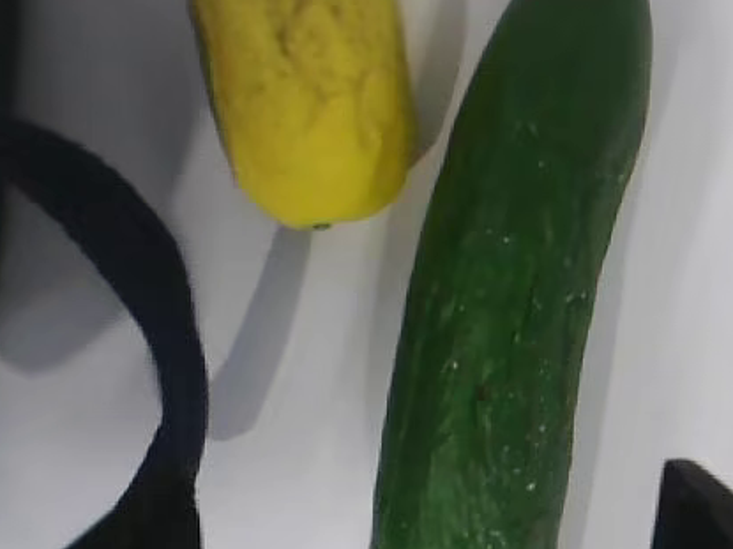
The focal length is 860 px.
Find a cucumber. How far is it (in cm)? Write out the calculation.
Location: (506, 357)
Edges: (403, 322), (581, 359)
Size in the image = √((581 − 403)² + (359 − 322)²) = 182 px
Real size ≈ 3.9 cm
Distance from the camera = focal length × real size / size in the image = 860 × 3.9 / 182 = 18.4 cm
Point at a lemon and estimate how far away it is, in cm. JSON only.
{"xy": [304, 82], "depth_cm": 18.1}
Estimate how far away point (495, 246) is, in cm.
17.6
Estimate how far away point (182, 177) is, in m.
0.24
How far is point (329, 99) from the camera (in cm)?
18.0
